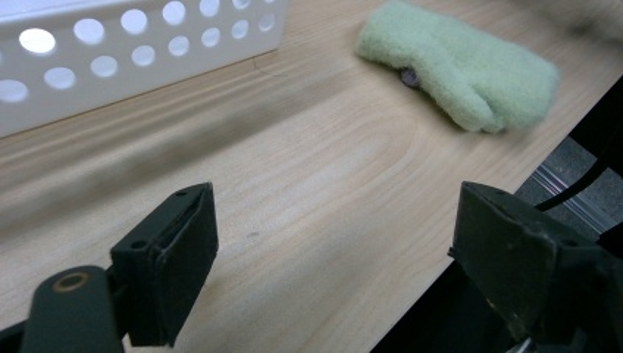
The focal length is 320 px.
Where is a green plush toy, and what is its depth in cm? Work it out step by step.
Location: (490, 83)
Endpoints: (362, 32), (548, 111)
Size in the image = √((548 − 362)² + (111 − 32)²) = 202 px
Actual size ≈ 10.9 cm
Distance = focal length × actual size ÷ size in the image = 320 × 10.9 ÷ 202 = 17.3 cm
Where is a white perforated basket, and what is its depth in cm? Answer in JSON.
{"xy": [91, 52], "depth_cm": 11.4}
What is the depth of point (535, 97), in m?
0.168
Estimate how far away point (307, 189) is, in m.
0.138
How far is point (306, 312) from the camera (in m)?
0.113
